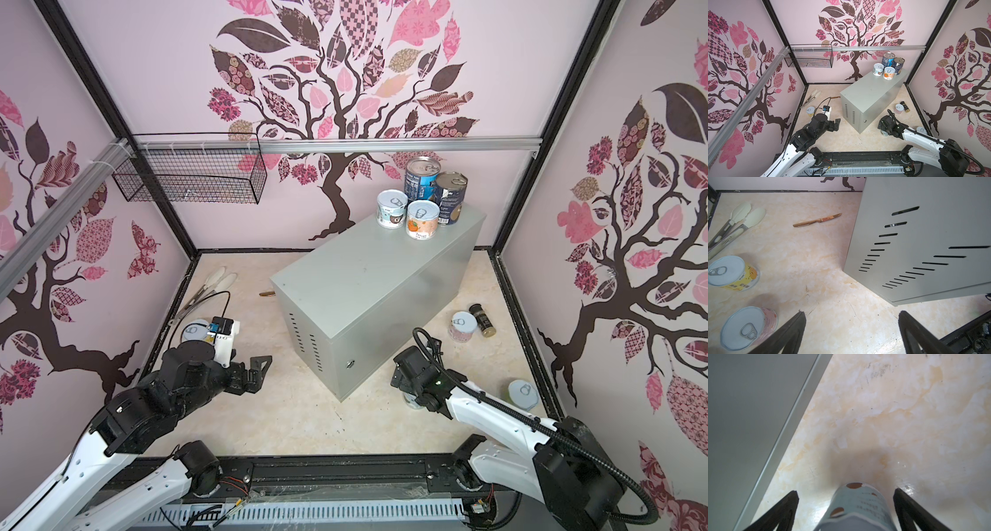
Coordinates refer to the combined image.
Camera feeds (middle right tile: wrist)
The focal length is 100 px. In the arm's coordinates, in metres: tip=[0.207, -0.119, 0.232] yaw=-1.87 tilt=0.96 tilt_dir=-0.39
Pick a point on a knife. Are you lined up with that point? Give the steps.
Knife: pixel (817, 220)
Spot straight below the gripper: (839, 318)
Gap right in the image ≈ -0.113 m
Gap up in the image ≈ 0.346 m
Image right, in the arm's axes = (cos(yaw), sin(yaw)) = (cos(-1.87), sin(-1.87)) = (-0.295, -0.956)
Image up, in the arm's axes = (-sin(yaw), cos(yaw)) = (0.956, -0.295)
Move = gap right * image right + gap up * image up = -0.113 * (-0.295, -0.956) + 0.346 * (0.956, -0.295) = (0.364, 0.006) m
Goal = tip + move = (0.207, -0.119) + (0.364, 0.006) = (0.571, -0.113) m
Distance to move = sqrt(0.364^2 + 0.006^2) = 0.364 m
Lined up (within 0.02 m)? 0.364 >= 0.02, so no
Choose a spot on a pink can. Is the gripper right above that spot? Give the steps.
Pink can: pixel (748, 327)
Spot straight below the gripper: (839, 318)
Gap right in the image ≈ -0.191 m
Gap up in the image ≈ -0.015 m
Image right, in the arm's axes = (cos(yaw), sin(yaw)) = (cos(-1.87), sin(-1.87)) = (-0.295, -0.956)
Image up, in the arm's axes = (-sin(yaw), cos(yaw)) = (0.956, -0.295)
Move = gap right * image right + gap up * image up = -0.191 * (-0.295, -0.956) + (-0.015) * (0.956, -0.295) = (0.042, 0.187) m
Goal = tip + move = (0.207, -0.119) + (0.042, 0.187) = (0.249, 0.068) m
Distance to move = sqrt(0.042^2 + 0.187^2) = 0.192 m
Lined up (within 0.02 m)? 0.192 >= 0.02, so no
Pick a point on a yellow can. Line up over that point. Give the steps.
Yellow can: pixel (734, 273)
Spot straight below the gripper: (839, 318)
Gap right in the image ≈ -0.264 m
Gap up in the image ≈ 0.090 m
Image right, in the arm's axes = (cos(yaw), sin(yaw)) = (cos(-1.87), sin(-1.87)) = (-0.295, -0.956)
Image up, in the arm's axes = (-sin(yaw), cos(yaw)) = (0.956, -0.295)
Move = gap right * image right + gap up * image up = -0.264 * (-0.295, -0.956) + 0.090 * (0.956, -0.295) = (0.164, 0.226) m
Goal = tip + move = (0.207, -0.119) + (0.164, 0.226) = (0.371, 0.107) m
Distance to move = sqrt(0.164^2 + 0.226^2) = 0.279 m
Lined up before moving (within 0.02 m)? 0.279 >= 0.02, so no
